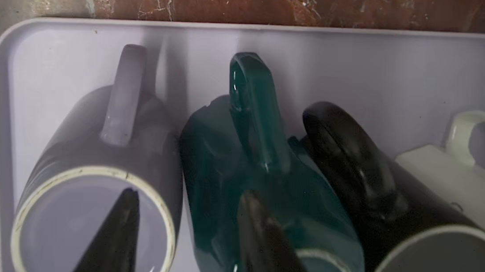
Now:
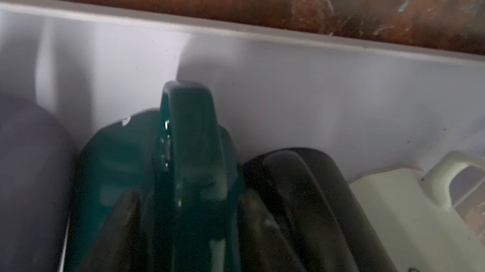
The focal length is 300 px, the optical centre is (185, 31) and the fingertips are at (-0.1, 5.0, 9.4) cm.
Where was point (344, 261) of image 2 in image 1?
[368, 147]
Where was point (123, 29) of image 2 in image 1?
[204, 32]
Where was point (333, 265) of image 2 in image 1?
[359, 147]
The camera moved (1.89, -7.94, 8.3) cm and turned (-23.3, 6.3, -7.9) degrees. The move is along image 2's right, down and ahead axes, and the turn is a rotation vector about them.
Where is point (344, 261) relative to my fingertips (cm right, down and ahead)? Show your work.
In image 1: (368, 147)
Lens distortion: small
With the camera's turn undone = (368, 147) rotated by (23.3, -6.3, 7.9) degrees = (306, 36)
Shift in y = 36 − 261 = -225 px
Pixels from centre = 36 − 31 = 5 px
Depth = (focal length × move down − pixels from centre × move ahead) / shift = (300 × (-7.94) − 5 × 8.3) / (-225) = (-2382 − 41.5) / (-225) = -2423.5 / (-225) = 10.8 cm
Right of the camera ≈ 5.8 cm
Down from the camera ≈ 7.8 cm
Offset = (right, down, depth) − fingertips = (5.8, 7.8, 10.8) − (-0.1, 5.0, 9.4) = (5.9, 2.8, 1.4) cm
If I closed now, would that point be between the fingertips? no
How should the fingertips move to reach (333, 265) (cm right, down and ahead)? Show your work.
In image 1: (359, 147)
Lens distortion: small
With the camera's turn undone = (359, 147) rotated by (23.3, -6.3, 7.9) degrees = (299, 35)
Shift in y = 35 − 265 = -230 px
Pixels from centre = 35 − 31 = 4 px
Depth = (focal length × move down − pixels from centre × move ahead) / shift = (300 × (-7.94) − 4 × 8.3) / (-230) = (-2382 − 33.2) / (-230) = -2415.2 / (-230) = 10.5 cm
Right of the camera ≈ 5.2 cm
Down from the camera ≈ 7.7 cm
Offset = (right, down, depth) − fingertips = (5.2, 7.7, 10.5) − (-0.1, 5.0, 9.4) = (5.3, 2.7, 1.1) cm
If I closed now, would that point be between the fingertips? no
